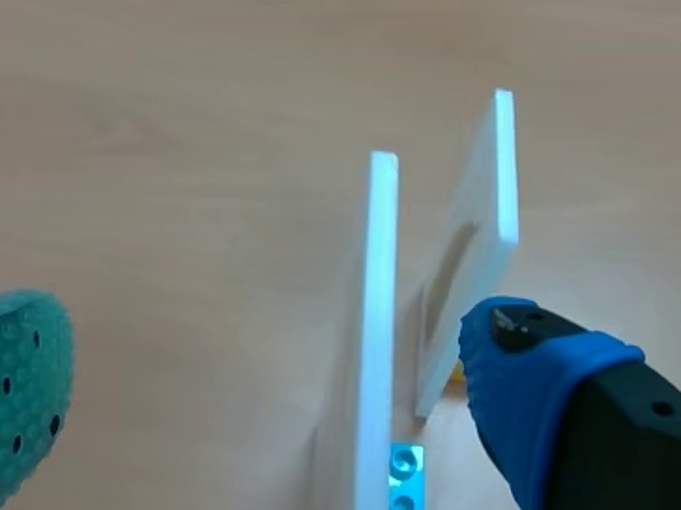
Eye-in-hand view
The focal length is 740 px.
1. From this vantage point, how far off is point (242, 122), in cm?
The z-distance from the camera to point (242, 122) is 38.6 centimetres.
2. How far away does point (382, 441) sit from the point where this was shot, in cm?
The distance between the lens and point (382, 441) is 12.6 centimetres.
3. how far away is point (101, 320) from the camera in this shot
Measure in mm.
Point (101, 320) is at a depth of 311 millimetres.
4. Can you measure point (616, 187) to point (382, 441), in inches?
The straight-line distance between point (616, 187) and point (382, 441) is 11.8 inches.
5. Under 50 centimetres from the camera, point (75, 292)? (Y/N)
Y
